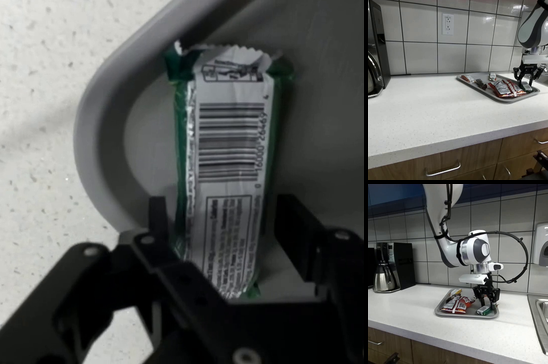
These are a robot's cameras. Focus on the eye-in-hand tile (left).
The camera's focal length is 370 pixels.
[request] Is the point at (47, 267) set back farther from the camera than the green-wrapped snack bar near (230, 147)?
[reply] Yep.
[request] If you measured straight from the grey tray near (91, 126) to the point at (167, 65) with a ruler, what would you get? Use cm.
[reply] 4.2
[request] How far back from the lens is the point at (211, 83)? Use cm.
[reply] 13.9
[request] Depth of the point at (167, 65) from the viewer? Use cm.
[reply] 14.2
[request] In this picture, how far from the camera is the grey tray near (91, 126)? Use cm.
[reply] 15.6
[request] Please estimate how far the point at (232, 192) lies from the green-wrapped snack bar near (230, 147). Use cm.
[reply] 2.0
